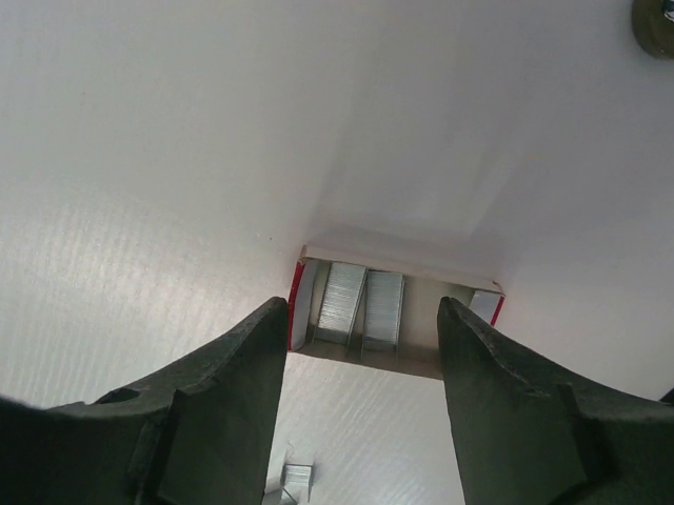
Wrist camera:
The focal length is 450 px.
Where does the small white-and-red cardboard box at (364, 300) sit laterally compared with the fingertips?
right by 0.1 cm
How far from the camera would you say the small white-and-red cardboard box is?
approximately 15.9 cm
